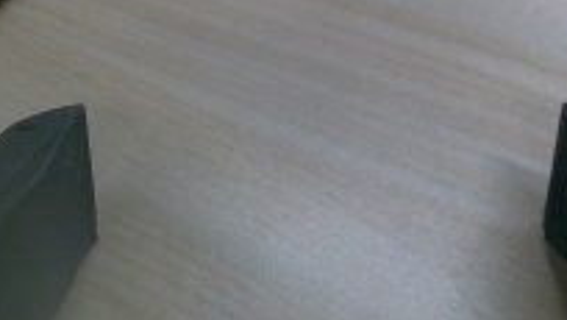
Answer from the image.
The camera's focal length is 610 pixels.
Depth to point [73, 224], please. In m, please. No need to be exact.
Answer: 0.09 metres
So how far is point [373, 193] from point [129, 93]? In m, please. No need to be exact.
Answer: 0.05 metres
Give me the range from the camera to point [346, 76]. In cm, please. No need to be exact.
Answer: 13 centimetres
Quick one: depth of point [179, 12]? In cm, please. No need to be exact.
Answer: 13 centimetres
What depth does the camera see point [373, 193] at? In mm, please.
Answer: 116 millimetres
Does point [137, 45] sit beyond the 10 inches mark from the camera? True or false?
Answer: False
